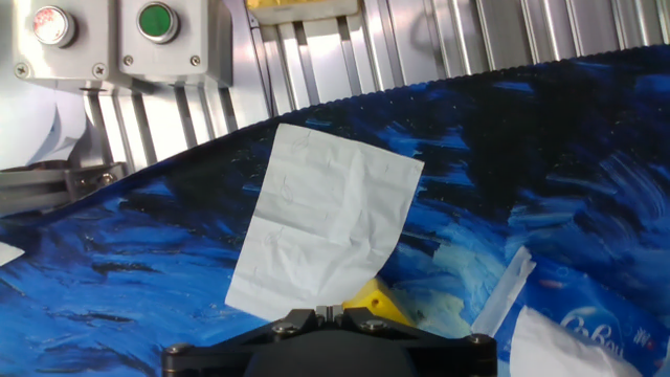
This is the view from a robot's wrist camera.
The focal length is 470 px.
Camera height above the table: 43.2 centimetres
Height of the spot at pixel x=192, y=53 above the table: 7.9 centimetres
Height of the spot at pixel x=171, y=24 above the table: 9.0 centimetres
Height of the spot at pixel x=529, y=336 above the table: 5.1 centimetres
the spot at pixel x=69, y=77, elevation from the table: 8.7 centimetres
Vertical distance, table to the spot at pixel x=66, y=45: 9.0 centimetres
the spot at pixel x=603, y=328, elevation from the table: 5.3 centimetres
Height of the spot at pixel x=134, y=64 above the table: 7.5 centimetres
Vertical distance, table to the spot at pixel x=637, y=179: 0.0 centimetres
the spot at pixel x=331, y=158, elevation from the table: 0.0 centimetres
